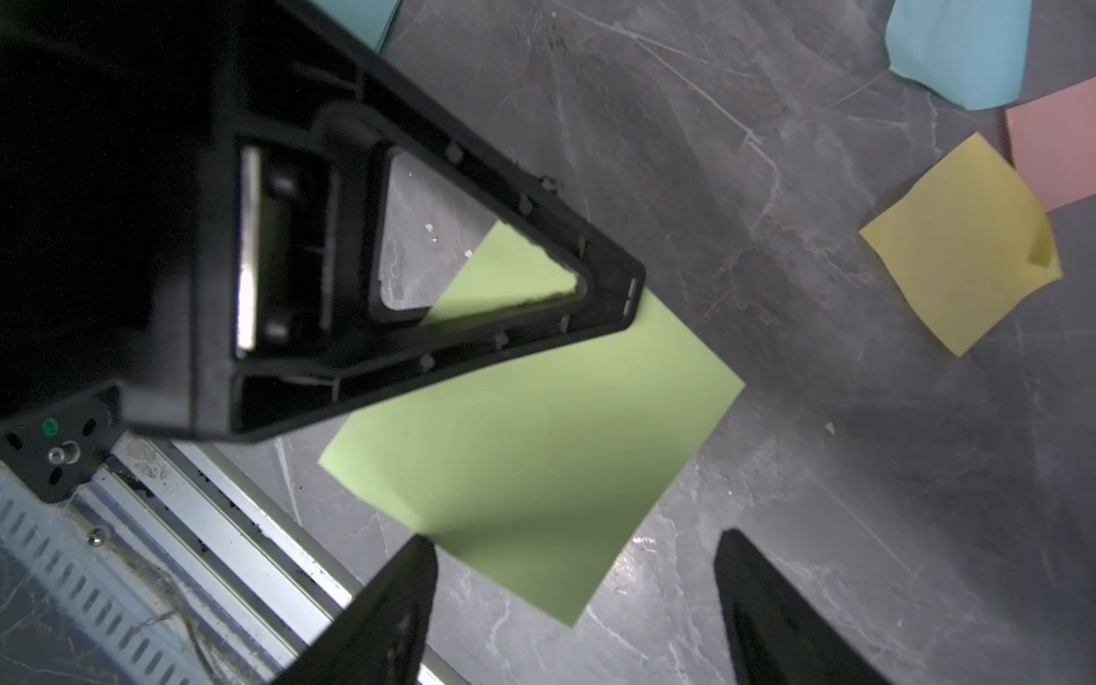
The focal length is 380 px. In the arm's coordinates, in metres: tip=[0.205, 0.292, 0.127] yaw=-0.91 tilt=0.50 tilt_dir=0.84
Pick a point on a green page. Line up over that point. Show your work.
Green page: at (523, 460)
Spot straight below the gripper: (566, 547)
Error right in the image ≈ -0.010 m
Error up in the image ≈ 0.023 m
Image right, in the arm's axes = (cos(yaw), sin(yaw)) = (cos(-0.91), sin(-0.91)) = (0.614, -0.790)
Image up, in the arm's axes = (-sin(yaw), cos(yaw)) = (0.790, 0.614)
Move = error right × image right + error up × image up = -0.010 × (0.614, -0.790) + 0.023 × (0.790, 0.614) = (0.012, 0.022) m
Target = tip + move = (0.205, 0.292) + (0.012, 0.022) = (0.217, 0.314) m
Length of the move = √(0.012² + 0.022²) = 0.025 m
Lined up already (within 0.02 m)? 0.025 ≥ 0.02, so no
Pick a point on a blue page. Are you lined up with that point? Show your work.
Blue page: at (957, 44)
Spot straight below the gripper: (566, 547)
Error right in the image ≈ 0.184 m
Error up in the image ≈ 0.190 m
Image right, in the arm's axes = (cos(yaw), sin(yaw)) = (cos(-0.91), sin(-0.91)) = (0.614, -0.790)
Image up, in the arm's axes = (-sin(yaw), cos(yaw)) = (0.790, 0.614)
Move = error right × image right + error up × image up = 0.184 × (0.614, -0.790) + 0.190 × (0.790, 0.614) = (0.263, -0.029) m
Target = tip + move = (0.205, 0.292) + (0.263, -0.029) = (0.468, 0.263) m
Length of the move = √(0.263² + (-0.029)²) = 0.265 m
Lined up (within 0.02 m)? 0.265 ≥ 0.02, so no
